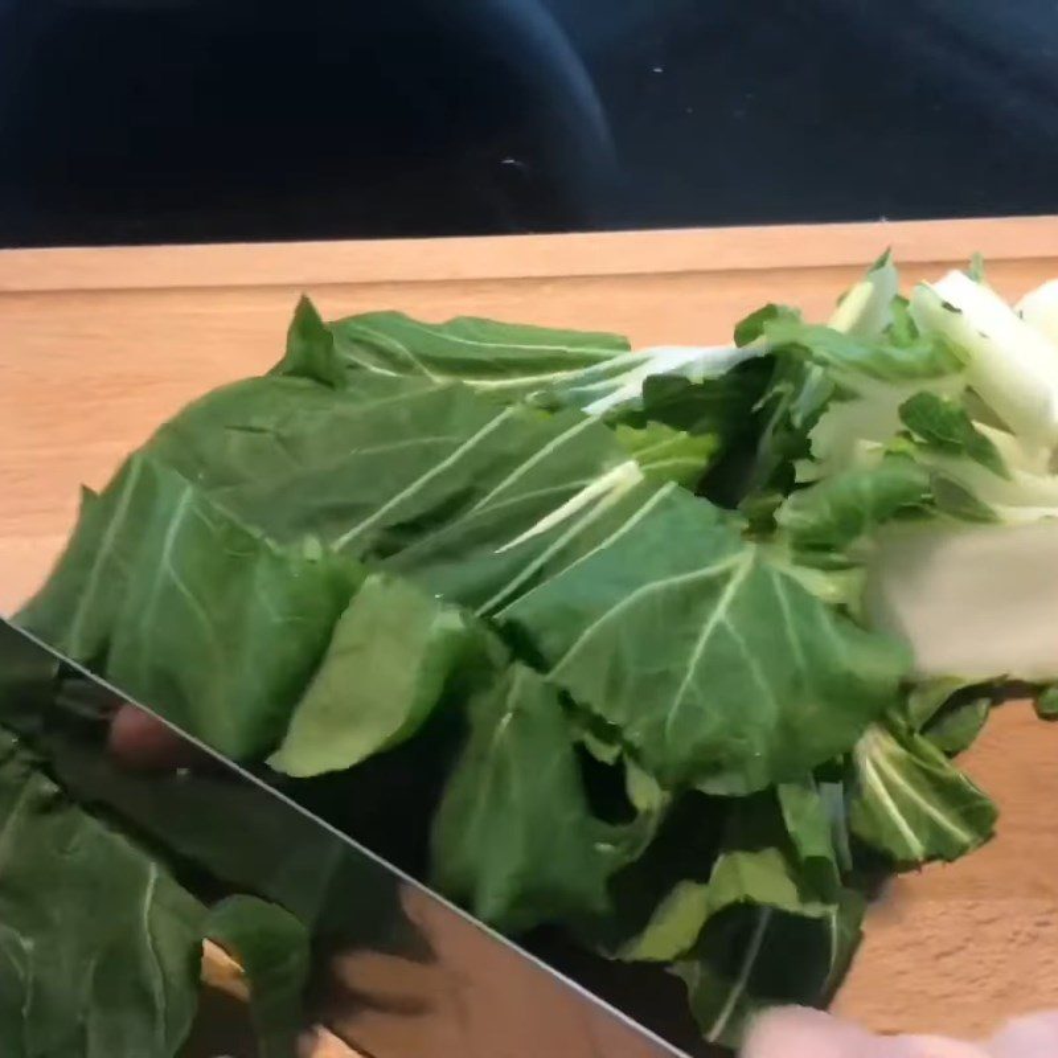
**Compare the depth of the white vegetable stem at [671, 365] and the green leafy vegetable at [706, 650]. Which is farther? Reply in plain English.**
The white vegetable stem, it's more distant.

